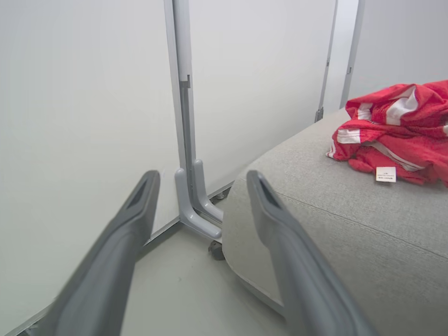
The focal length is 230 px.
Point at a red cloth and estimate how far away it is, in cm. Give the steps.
Pixel: (408, 132)
Opposite edges: (405, 179), (416, 84)
Span in pixels = √((416 − 405)² + (179 − 84)²) = 96 px
True span ≈ 14.1 cm
Depth = focal length × true span ÷ span in pixels = 230 × 14.1 ÷ 96 = 33.8 cm
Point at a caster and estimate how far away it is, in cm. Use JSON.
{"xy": [215, 248], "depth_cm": 67.7}
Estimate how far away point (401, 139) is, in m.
0.340
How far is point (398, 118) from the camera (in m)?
0.339
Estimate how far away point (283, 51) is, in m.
0.951
